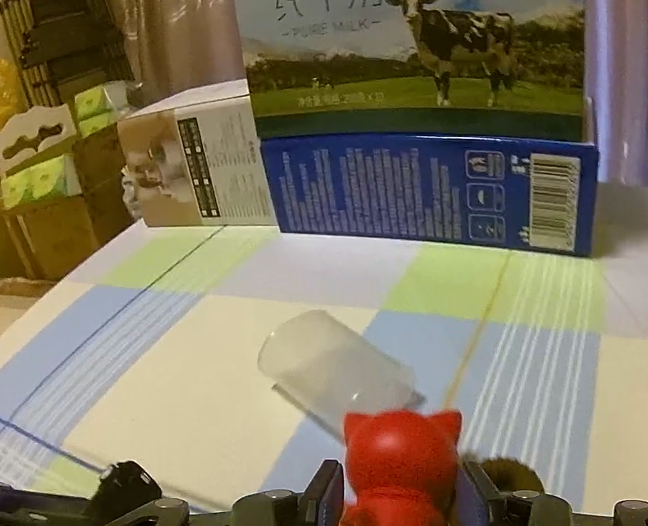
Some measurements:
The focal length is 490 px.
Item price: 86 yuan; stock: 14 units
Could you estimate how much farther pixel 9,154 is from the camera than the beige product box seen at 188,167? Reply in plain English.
Pixel 9,154 is farther by 63.7 centimetres.

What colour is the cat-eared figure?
Red

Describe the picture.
A gripper holds a small figure with pointed ears above a checked tablecloth, with a translucent cup lying on its side and several boxes behind it.

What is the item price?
86 yuan

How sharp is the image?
It is somewhat soft and grainy, though the main objects are still clear.

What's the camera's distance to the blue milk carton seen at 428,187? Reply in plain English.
The camera is 37.6 centimetres from the blue milk carton seen at 428,187.

